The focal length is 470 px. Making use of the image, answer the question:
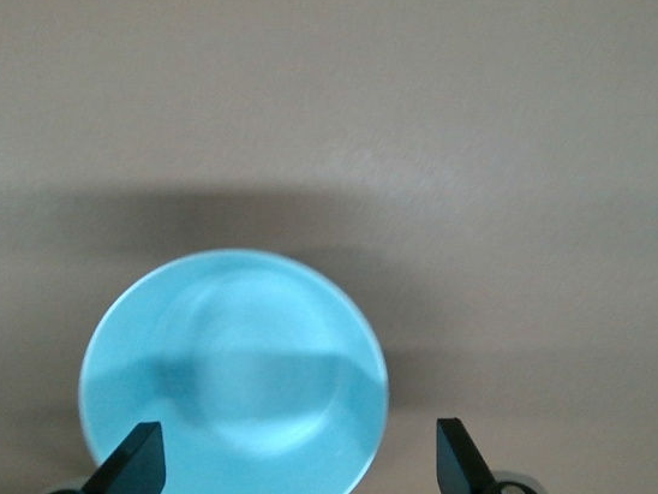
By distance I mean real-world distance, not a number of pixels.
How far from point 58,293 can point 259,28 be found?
0.16 m

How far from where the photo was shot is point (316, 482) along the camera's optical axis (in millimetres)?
202

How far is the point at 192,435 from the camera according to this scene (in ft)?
0.74

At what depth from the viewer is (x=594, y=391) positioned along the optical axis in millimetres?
234

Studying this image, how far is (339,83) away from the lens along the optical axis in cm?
21.9

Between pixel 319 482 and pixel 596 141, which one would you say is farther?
pixel 596 141

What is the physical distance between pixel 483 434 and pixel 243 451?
123mm

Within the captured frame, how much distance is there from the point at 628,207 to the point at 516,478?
0.489 feet

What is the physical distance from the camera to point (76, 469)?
0.23 meters

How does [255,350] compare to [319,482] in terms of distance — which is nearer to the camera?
[319,482]

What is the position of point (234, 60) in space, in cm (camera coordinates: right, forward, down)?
(-4.4, 21.7, -8.6)

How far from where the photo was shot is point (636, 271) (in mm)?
230

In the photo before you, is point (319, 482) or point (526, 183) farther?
point (526, 183)

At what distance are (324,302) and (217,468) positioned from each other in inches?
3.77

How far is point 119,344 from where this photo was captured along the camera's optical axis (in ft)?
0.66

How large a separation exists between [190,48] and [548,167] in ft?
0.58

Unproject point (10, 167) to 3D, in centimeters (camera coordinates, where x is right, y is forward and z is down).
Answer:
(-14.9, 21.8, -3.7)

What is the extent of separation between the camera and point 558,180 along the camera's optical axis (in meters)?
0.23

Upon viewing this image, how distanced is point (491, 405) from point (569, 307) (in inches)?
2.49

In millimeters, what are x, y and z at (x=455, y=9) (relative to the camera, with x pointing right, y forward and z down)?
(59, 219, -111)

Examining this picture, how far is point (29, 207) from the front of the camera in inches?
8.63
